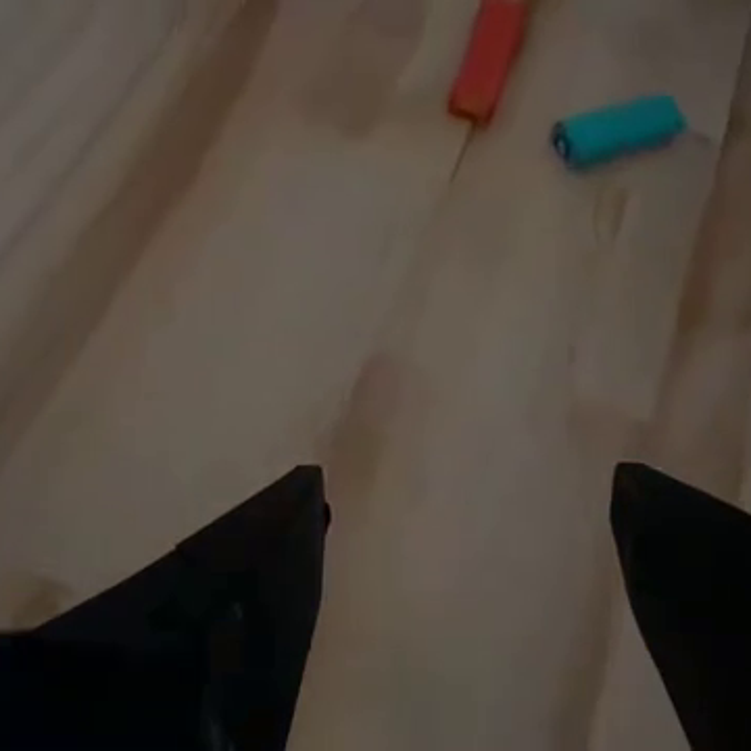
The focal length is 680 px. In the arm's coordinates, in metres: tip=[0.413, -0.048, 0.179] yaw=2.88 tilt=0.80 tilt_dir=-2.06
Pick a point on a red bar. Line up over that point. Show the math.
Red bar: at (489, 59)
Spot straight below the gripper: (345, 611)
Error right in the image ≈ 0.063 m
Error up in the image ≈ 0.285 m
Image right, in the arm's axes = (cos(yaw), sin(yaw)) = (cos(2.88), sin(2.88)) = (-0.966, 0.259)
Image up, in the arm's axes = (-sin(yaw), cos(yaw)) = (-0.259, -0.966)
Move = error right × image right + error up × image up = 0.063 × (-0.966, 0.259) + 0.285 × (-0.259, -0.966) = (-0.135, -0.259) m
New position = tip + move = (0.413, -0.048) + (-0.135, -0.259) = (0.278, -0.307) m
Distance to move = √((-0.135)² + (-0.259)²) = 0.292 m
Lined up to begin with (within 0.02 m)? 0.292 ≥ 0.02, so no
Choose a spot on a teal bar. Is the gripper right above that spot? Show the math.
Teal bar: at (616, 128)
Spot straight below the gripper: (345, 611)
Error right in the image ≈ 0.133 m
Error up in the image ≈ 0.247 m
Image right, in the arm's axes = (cos(yaw), sin(yaw)) = (cos(2.88), sin(2.88)) = (-0.966, 0.259)
Image up, in the arm's axes = (-sin(yaw), cos(yaw)) = (-0.259, -0.966)
Move = error right × image right + error up × image up = 0.133 × (-0.966, 0.259) + 0.247 × (-0.259, -0.966) = (-0.192, -0.204) m
New position = tip + move = (0.413, -0.048) + (-0.192, -0.204) = (0.221, -0.252) m
Distance to move = √((-0.192)² + (-0.204)²) = 0.280 m
Lined up (within 0.02 m)? 0.280 ≥ 0.02, so no
